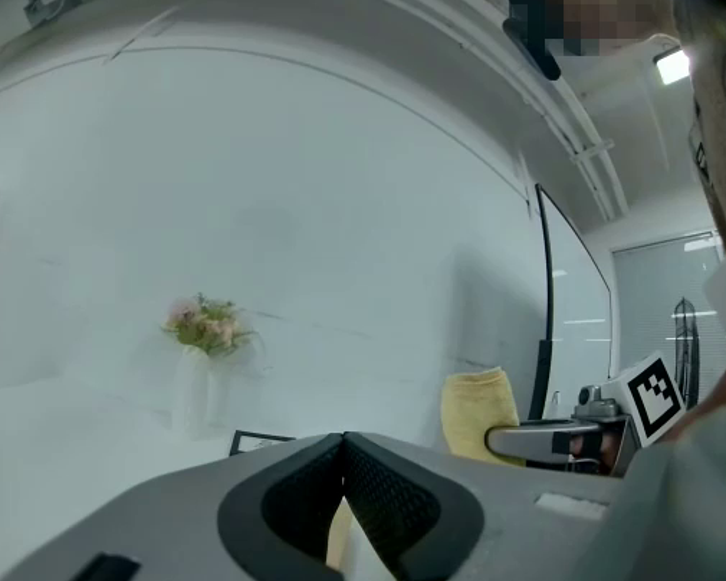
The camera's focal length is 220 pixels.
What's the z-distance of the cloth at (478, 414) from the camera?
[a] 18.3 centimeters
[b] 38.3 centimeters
a
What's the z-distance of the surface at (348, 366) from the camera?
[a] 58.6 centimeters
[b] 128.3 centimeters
a
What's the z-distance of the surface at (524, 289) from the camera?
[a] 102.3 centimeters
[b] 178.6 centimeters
a
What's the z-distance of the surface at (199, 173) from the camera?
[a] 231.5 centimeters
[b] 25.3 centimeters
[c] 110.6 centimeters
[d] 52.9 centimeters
d
